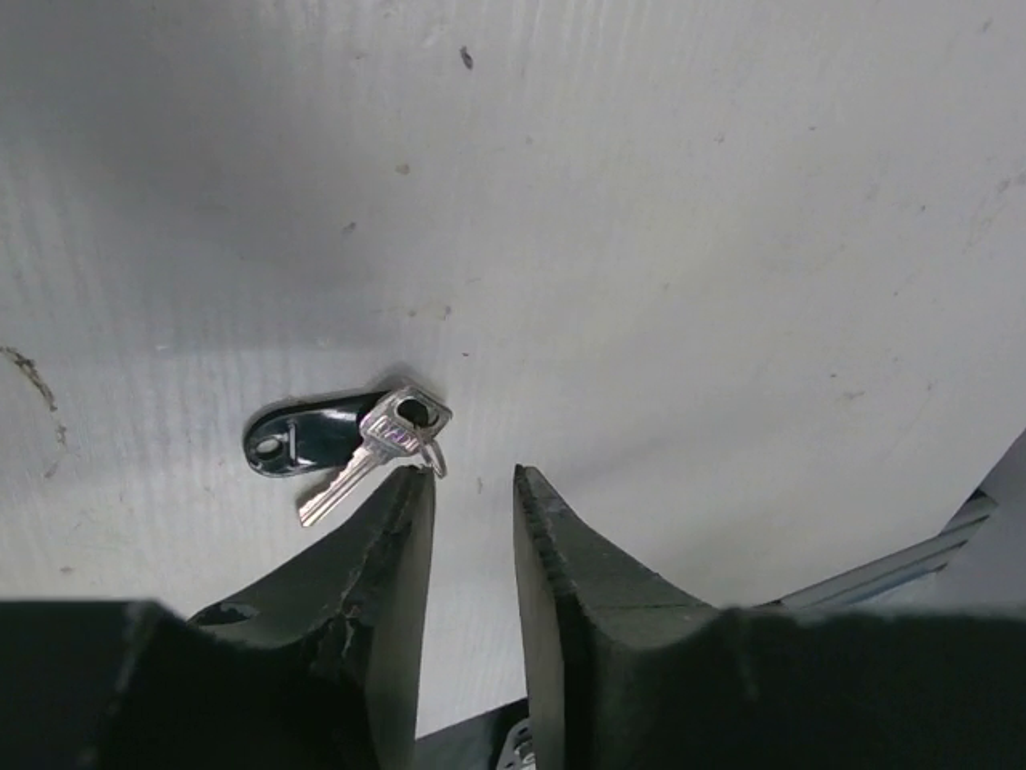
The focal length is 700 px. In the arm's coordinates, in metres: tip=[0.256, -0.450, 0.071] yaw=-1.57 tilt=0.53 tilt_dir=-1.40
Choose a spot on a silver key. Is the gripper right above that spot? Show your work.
Silver key: at (404, 421)
Going straight down, the gripper lands at: (388, 360)
Gap right in the picture ~ 0.000 m
Gap up in the picture ~ -0.019 m
Picture right, in the arm's axes = (cos(yaw), sin(yaw)) = (cos(-1.57), sin(-1.57)) = (0.001, -1.000)
Picture up, in the arm's axes = (-sin(yaw), cos(yaw)) = (1.000, 0.001)
Move = gap right * picture right + gap up * picture up = 0.000 * (0.001, -1.000) + (-0.019) * (1.000, 0.001) = (-0.019, 0.000) m
Goal = tip + move = (0.256, -0.450) + (-0.019, 0.000) = (0.237, -0.450) m
Distance to move = sqrt((-0.019)**2 + 0.000**2) = 0.019 m
Lined up (within 0.02 m)? 0.019 < 0.02, so yes
